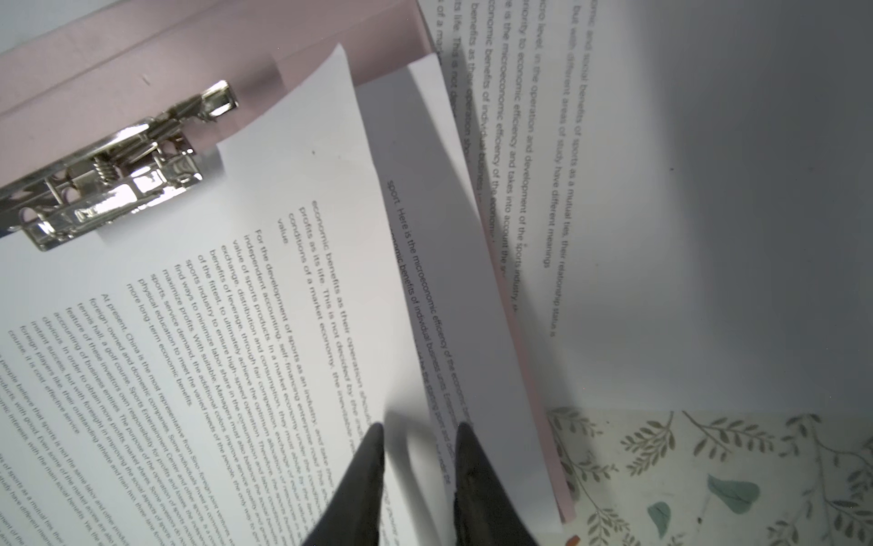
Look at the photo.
> In the camera image, if the gripper moves a little to the left, is it moving away from or toward the pale pink folder?
1) away from
2) toward
2
> If each half of the frame held a separate inventory, which half's inventory, left or right, would be missing the metal clip?
1) right
2) left
1
> Sweeping your gaze down the frame from its upper edge, which would you notice first, the metal clip or the pale pink folder?
1) the metal clip
2) the pale pink folder
2
> A person stands in front of the camera, facing it. Which of their hands, right or left, is nearer to the pale pink folder?
1) left
2) right
2
